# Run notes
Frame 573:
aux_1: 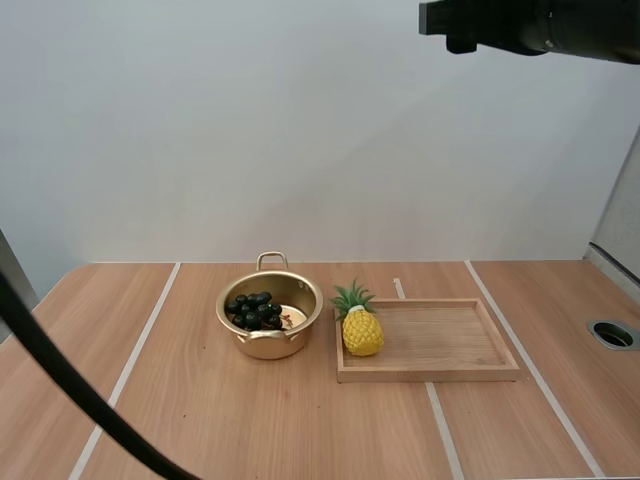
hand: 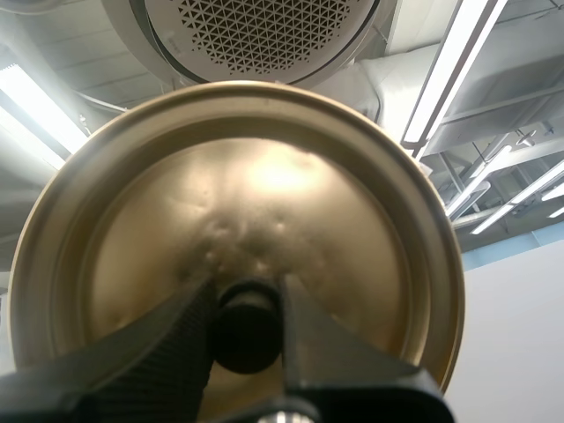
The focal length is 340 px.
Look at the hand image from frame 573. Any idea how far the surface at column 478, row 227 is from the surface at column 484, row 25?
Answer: ~4.48 metres
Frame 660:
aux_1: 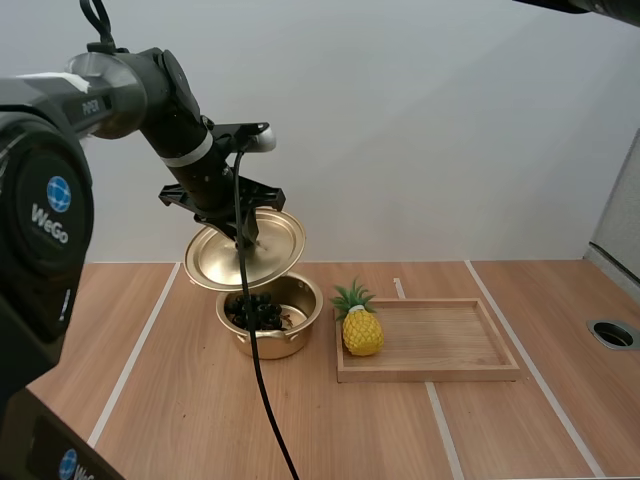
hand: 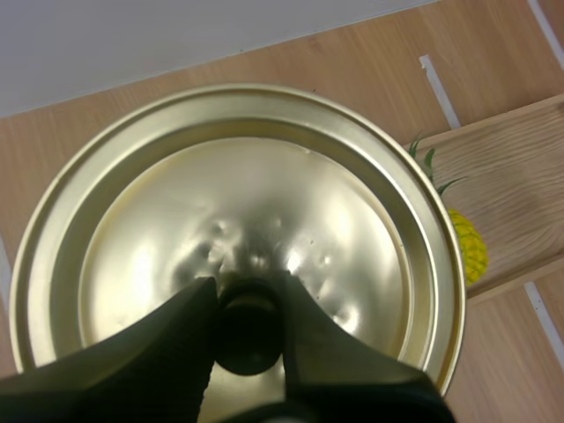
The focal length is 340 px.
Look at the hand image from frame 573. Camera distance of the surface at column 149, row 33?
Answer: ~0.85 metres
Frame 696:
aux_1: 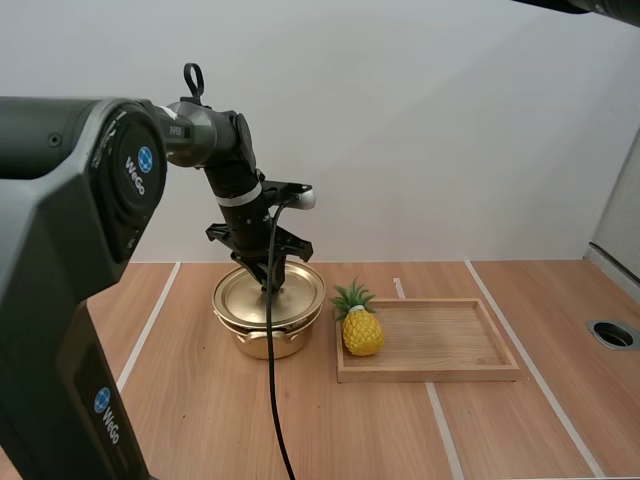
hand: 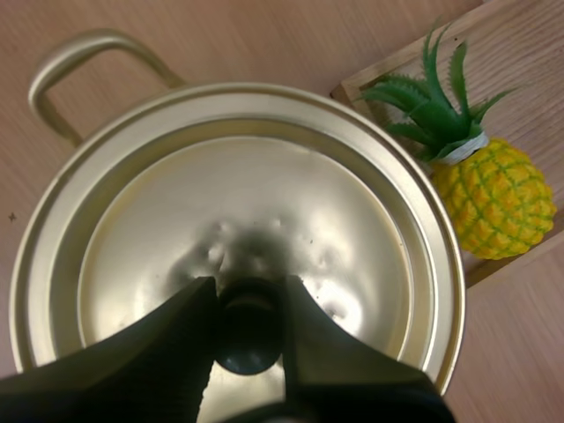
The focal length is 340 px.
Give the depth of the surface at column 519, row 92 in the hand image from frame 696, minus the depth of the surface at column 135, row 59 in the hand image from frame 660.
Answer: -0.10 metres
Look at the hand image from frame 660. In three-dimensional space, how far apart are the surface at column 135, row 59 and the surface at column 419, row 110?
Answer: ~0.29 metres
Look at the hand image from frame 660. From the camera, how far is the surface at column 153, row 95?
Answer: ~0.32 metres
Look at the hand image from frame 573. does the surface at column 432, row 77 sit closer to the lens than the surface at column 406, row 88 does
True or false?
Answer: True
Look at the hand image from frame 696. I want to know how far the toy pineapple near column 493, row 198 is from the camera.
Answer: ~0.17 metres
